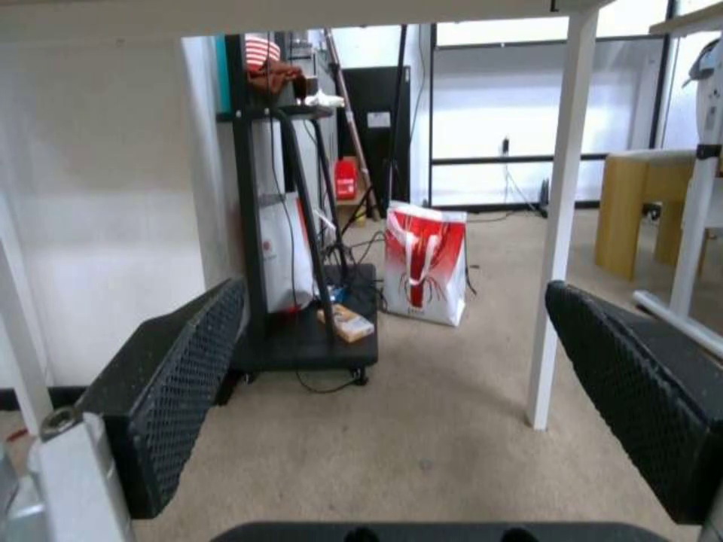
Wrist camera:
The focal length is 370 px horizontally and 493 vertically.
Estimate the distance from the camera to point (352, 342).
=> Its depth is about 3.5 ft.
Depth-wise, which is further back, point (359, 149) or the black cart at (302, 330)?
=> That would be point (359, 149).
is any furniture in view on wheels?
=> yes, the black rack is
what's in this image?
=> A view from under a table between two black gripper fingers, showing a carpeted room with a black wheeled rack, a white and red bag with a lobster on it, and some yellowish furniture on the right.
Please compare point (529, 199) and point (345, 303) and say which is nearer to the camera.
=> Point (345, 303) is in front.
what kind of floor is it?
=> beige carpet
